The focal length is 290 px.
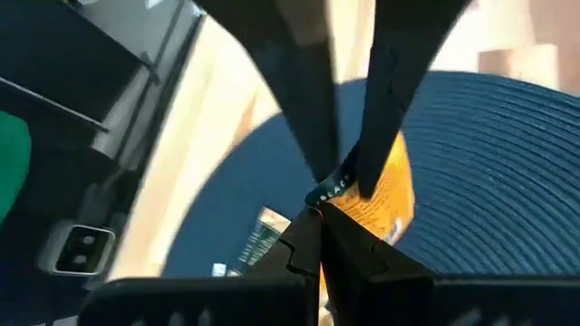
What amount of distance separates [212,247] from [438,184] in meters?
0.18

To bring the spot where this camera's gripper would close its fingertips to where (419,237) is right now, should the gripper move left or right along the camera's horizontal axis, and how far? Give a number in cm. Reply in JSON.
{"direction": "right", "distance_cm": 6.7}

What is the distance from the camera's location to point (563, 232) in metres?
0.16

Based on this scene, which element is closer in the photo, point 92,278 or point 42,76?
point 92,278

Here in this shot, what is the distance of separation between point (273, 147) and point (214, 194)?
70 millimetres

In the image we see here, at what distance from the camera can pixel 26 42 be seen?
4.734 ft

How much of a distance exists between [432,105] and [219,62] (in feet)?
0.79

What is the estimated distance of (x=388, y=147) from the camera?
86mm

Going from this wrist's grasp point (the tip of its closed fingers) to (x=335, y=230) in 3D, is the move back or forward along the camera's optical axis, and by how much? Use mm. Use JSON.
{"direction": "back", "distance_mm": 29}

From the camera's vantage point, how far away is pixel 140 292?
3.4 cm

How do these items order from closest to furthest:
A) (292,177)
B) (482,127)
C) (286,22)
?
(286,22), (482,127), (292,177)

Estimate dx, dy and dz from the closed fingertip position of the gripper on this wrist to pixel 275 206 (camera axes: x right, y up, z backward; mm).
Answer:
(-26, -16, -126)

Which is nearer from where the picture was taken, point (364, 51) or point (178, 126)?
point (364, 51)

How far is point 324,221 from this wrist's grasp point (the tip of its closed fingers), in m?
0.02

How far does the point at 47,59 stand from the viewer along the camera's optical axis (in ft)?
5.02

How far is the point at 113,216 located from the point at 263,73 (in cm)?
30.2

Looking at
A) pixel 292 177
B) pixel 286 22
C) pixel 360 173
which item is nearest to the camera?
pixel 286 22

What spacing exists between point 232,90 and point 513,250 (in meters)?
0.27

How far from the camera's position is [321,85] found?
8.5cm

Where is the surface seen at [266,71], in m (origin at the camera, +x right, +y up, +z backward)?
(-0.008, 0.026, -0.082)

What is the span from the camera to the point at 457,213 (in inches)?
7.10

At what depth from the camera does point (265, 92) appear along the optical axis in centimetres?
29.0

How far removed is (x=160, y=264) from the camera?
0.27 meters

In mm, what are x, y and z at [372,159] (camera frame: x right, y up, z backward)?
(24, 1, -91)

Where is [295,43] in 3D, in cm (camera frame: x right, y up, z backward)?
(0.0, 3.1, -7.5)

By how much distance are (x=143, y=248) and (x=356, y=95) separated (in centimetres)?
24.7

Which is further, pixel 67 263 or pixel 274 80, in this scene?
pixel 67 263
